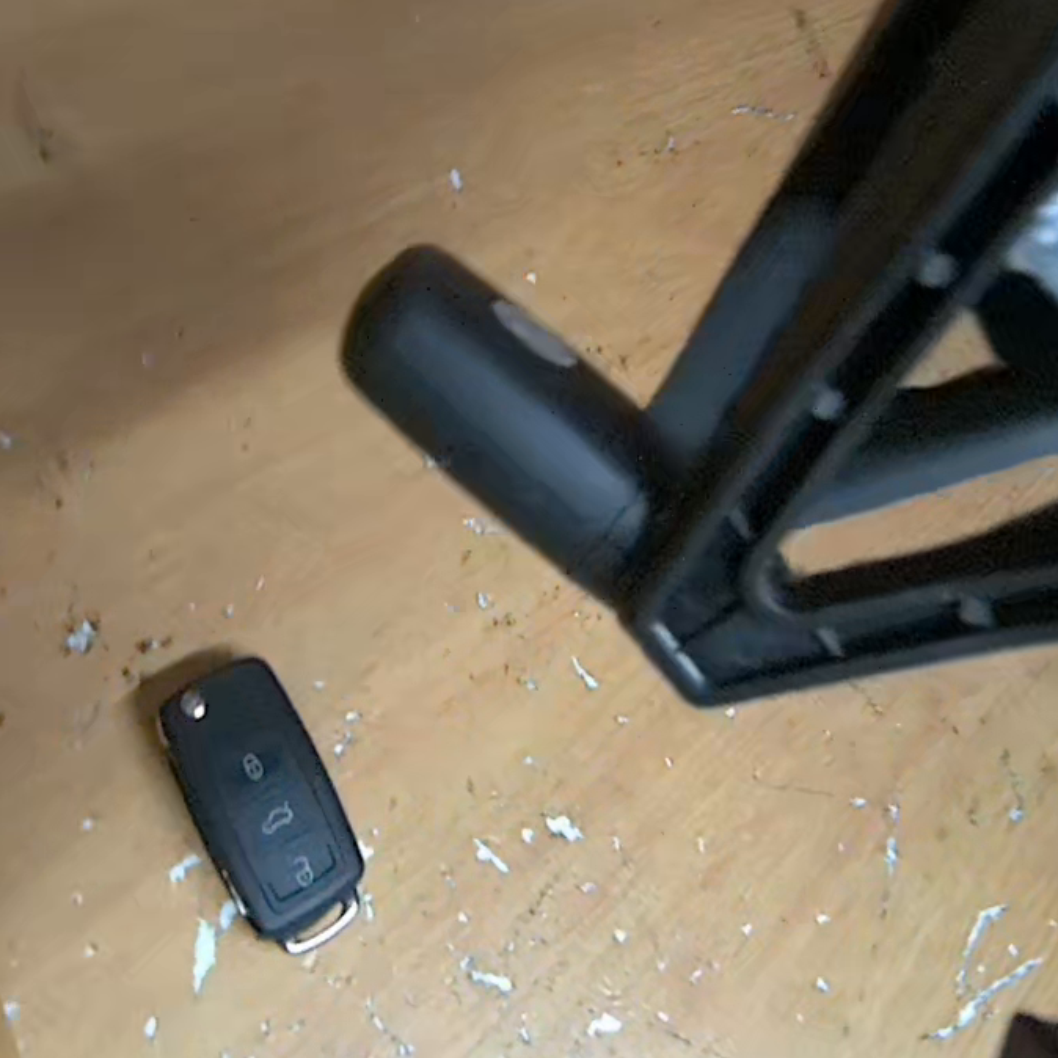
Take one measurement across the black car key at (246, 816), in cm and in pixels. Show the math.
Physical size: about 3.3 cm
Endpoints: (202, 838), (328, 778)
Size in the image = sqrt((328 - 202)^2 + (838 - 778)^2) = 140 px
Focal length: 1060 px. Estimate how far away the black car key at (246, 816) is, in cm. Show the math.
Distance from the camera = focal length * physical size / size in the image = 1060 * 3.3 / 140 = 25.0 cm
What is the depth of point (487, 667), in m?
0.321
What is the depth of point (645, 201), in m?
0.434
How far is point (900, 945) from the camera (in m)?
0.341
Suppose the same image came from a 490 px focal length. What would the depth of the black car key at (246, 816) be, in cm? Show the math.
Distance from the camera = focal length * physical size / size in the image = 490 * 3.3 / 140 = 11.6 cm
